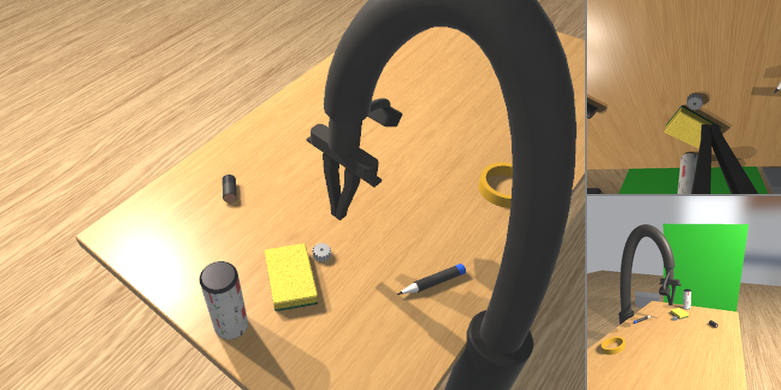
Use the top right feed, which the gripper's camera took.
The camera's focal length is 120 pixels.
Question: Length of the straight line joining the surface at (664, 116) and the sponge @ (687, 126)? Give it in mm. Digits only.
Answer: 56

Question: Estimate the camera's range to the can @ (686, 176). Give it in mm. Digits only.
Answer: 280

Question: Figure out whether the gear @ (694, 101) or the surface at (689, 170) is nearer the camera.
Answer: gear @ (694, 101)

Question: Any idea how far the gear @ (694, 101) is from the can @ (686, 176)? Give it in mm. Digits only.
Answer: 180

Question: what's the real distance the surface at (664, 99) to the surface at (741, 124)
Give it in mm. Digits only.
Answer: 177

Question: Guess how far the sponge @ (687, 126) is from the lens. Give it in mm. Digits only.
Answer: 251

